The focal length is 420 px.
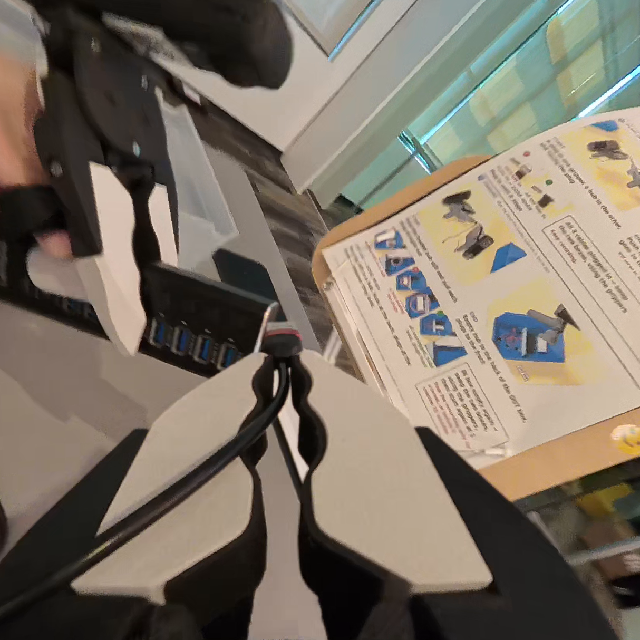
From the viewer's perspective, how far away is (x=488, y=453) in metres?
0.382

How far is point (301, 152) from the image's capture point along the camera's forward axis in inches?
143.07

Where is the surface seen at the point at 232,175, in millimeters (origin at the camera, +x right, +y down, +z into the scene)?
(-167, -256, 822)

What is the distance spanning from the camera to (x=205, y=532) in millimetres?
66

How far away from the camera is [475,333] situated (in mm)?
428

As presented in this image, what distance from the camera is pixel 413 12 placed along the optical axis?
3242mm

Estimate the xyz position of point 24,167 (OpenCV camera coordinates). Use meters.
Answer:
(-0.138, -0.068, 0.200)

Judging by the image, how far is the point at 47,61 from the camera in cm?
19.1

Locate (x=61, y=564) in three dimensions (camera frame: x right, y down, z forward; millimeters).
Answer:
(-41, 39, 59)

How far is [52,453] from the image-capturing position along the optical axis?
28.4cm

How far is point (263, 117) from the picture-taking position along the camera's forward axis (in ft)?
11.197

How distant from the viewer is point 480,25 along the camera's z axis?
329.5 cm

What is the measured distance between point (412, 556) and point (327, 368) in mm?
59

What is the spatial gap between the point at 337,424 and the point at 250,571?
38 millimetres
